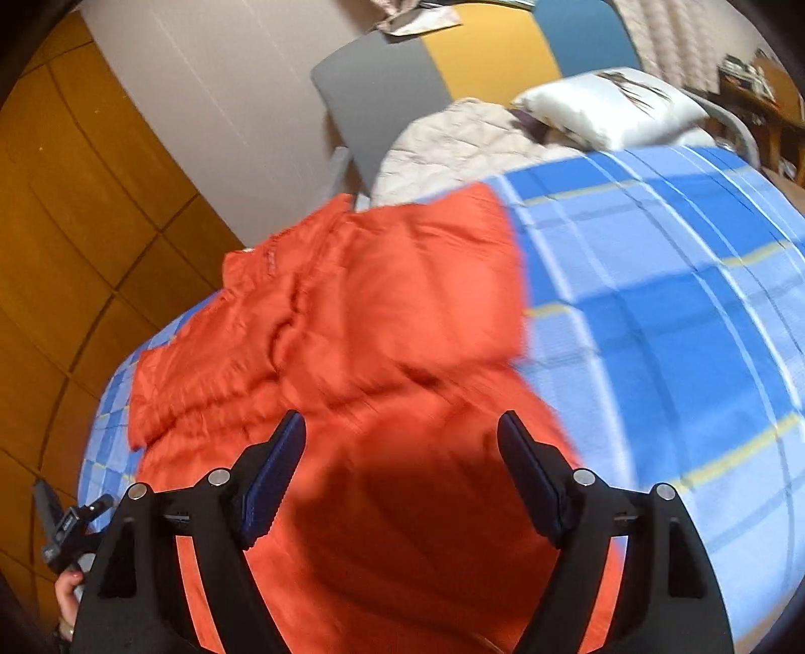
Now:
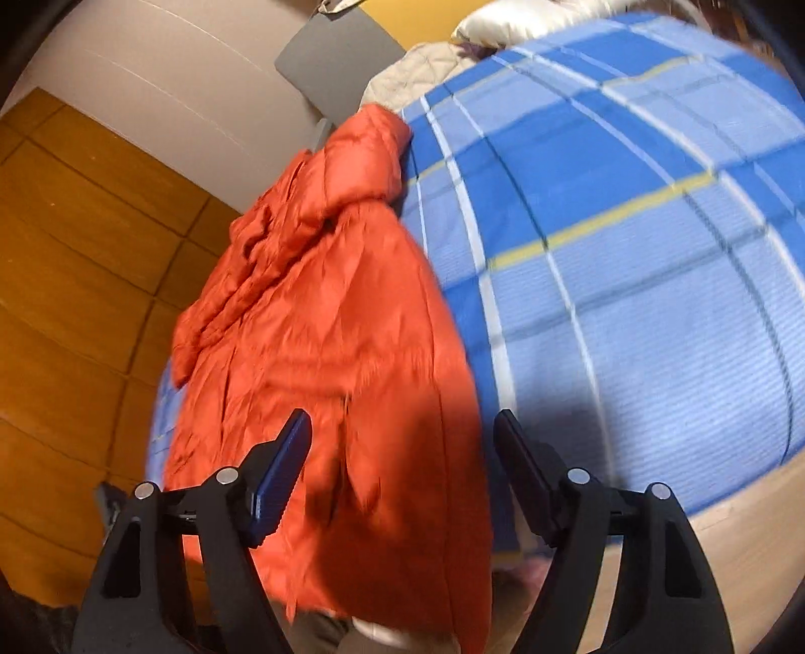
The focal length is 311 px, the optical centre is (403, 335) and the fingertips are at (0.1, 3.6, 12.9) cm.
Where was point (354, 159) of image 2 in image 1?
[481, 284]
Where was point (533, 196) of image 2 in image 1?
[684, 422]
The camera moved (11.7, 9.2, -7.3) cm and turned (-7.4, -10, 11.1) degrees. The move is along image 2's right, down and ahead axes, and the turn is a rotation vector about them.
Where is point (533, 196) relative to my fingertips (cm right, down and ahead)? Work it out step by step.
In image 1: (684, 422)
Lens distortion: too large to triangulate
Depth ≈ 18.2 cm
Right of the camera ≈ 8.7 cm
Down from the camera ≈ -9.4 cm
From the fingertips = (right, down, depth) − fingertips = (8.7, -9.4, 18.2) − (0.1, 3.6, 12.9) = (8.6, -13.0, 5.3) cm
Between the fingers? no
